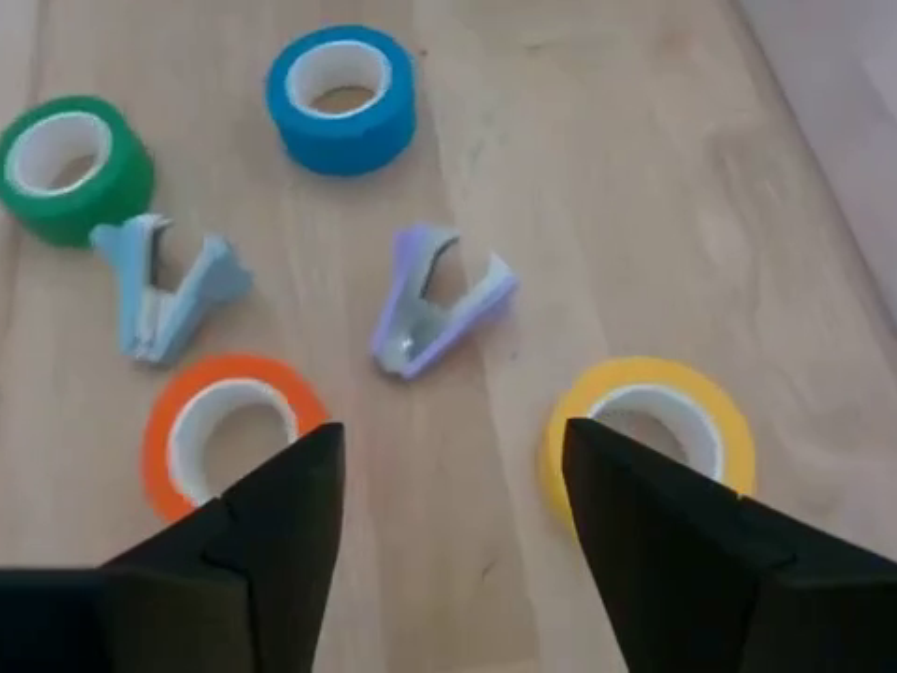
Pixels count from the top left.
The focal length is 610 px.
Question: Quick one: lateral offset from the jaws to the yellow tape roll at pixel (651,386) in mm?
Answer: Best guess: 71 mm to the right.

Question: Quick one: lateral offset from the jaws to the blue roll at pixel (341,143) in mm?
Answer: Best guess: 33 mm to the left.

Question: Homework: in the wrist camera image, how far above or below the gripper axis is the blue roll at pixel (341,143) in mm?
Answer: Target offset 45 mm up.

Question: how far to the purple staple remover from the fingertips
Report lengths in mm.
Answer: The purple staple remover is 111 mm away.

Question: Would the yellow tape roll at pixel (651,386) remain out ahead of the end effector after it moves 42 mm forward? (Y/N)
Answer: Y

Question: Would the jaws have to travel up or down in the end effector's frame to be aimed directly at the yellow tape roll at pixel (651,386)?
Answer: The gripper should go down.

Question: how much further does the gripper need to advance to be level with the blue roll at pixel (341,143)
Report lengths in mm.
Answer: It's 160 mm.

